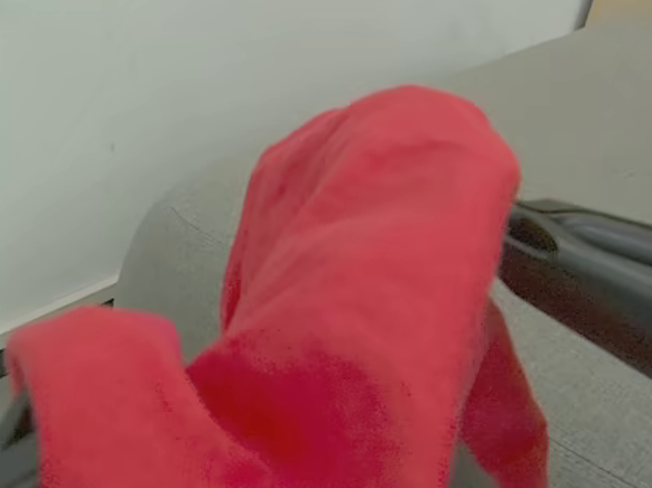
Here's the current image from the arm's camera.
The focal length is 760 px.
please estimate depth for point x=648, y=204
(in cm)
Maybe 67.1 cm.
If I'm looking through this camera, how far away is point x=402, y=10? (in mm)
Depth: 1240 mm.
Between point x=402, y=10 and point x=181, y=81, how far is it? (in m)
About 0.464 m.
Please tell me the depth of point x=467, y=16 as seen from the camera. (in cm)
I'd say 141.3 cm.
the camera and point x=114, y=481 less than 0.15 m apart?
Yes
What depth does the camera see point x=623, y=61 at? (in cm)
Depth: 106.9 cm.
